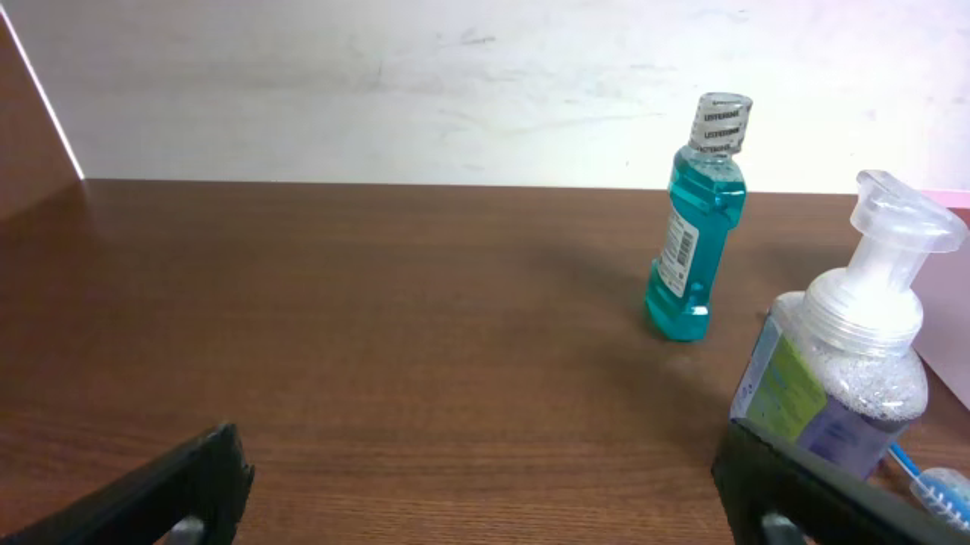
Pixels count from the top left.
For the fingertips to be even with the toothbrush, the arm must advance 0.115 m.
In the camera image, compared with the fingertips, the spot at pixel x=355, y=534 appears lower.
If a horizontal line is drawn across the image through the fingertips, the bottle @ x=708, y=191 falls above it.
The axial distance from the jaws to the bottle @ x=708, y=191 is 0.235 m.
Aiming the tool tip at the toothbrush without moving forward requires 0.245 m to the right and 0.146 m down.
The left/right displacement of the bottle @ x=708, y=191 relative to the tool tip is 0.143 m to the right.
